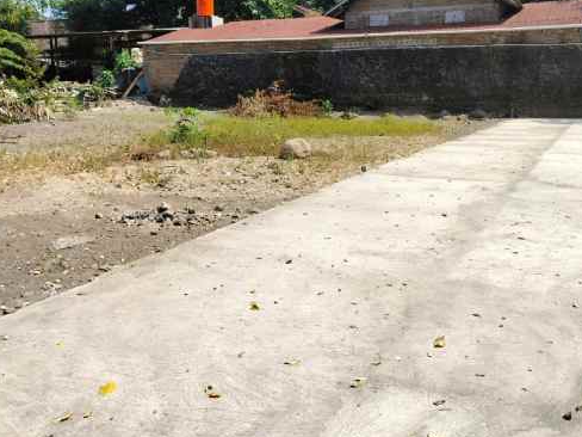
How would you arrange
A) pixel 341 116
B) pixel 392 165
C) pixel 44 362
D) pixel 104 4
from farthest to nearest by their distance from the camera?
pixel 104 4, pixel 341 116, pixel 392 165, pixel 44 362

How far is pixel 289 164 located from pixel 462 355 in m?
6.02

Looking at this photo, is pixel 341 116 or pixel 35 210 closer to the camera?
pixel 35 210

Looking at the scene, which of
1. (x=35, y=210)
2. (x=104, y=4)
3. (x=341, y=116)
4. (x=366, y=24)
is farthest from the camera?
(x=104, y=4)

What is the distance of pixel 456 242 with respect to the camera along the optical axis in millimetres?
4385

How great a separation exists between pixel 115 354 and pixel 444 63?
16.8m

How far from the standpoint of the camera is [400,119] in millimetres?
15447

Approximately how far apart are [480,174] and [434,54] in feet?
38.5

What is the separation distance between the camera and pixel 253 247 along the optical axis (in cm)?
435

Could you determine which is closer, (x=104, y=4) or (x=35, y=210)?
(x=35, y=210)

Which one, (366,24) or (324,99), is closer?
(324,99)

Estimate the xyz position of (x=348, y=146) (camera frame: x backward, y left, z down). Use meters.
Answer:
(-10.45, -1.00, -1.25)

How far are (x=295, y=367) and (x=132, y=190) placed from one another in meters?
4.69

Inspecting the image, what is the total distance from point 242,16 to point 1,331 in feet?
96.1

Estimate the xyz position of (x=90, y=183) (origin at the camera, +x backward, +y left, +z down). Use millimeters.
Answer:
(-7245, 2419, -429)

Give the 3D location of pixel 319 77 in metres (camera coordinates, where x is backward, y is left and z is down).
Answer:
(-19.52, -0.91, -4.61)

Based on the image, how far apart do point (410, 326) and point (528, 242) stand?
1781mm

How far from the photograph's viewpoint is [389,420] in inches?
88.0

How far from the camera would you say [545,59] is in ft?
54.5

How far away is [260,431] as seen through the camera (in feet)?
7.16

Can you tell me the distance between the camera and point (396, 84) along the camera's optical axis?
1854cm

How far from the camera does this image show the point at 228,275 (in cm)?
379

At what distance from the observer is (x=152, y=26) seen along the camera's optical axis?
30714mm
